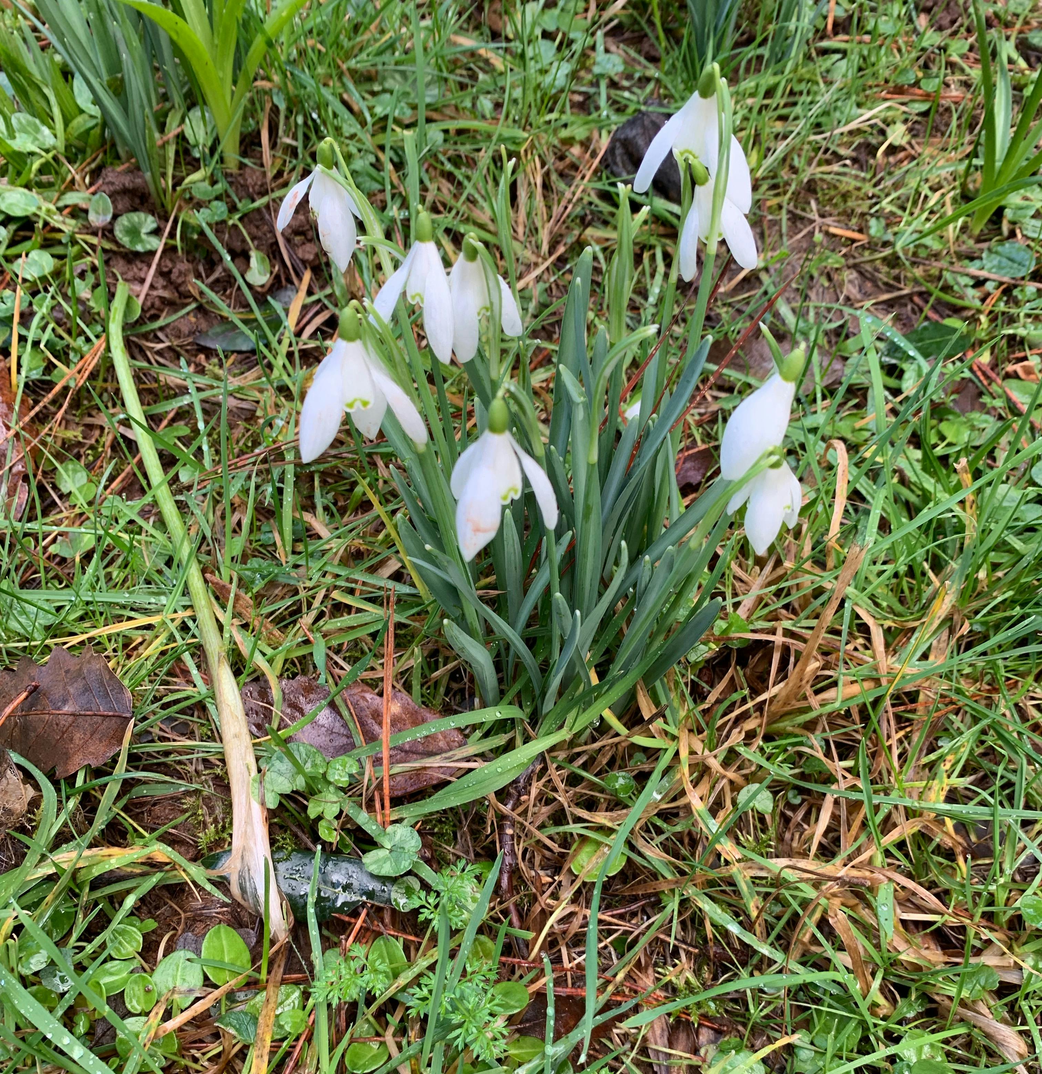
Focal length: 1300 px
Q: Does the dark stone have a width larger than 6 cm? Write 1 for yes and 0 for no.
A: 0
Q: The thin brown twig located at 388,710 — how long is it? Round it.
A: 6 cm
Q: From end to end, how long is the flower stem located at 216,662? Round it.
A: 15 cm
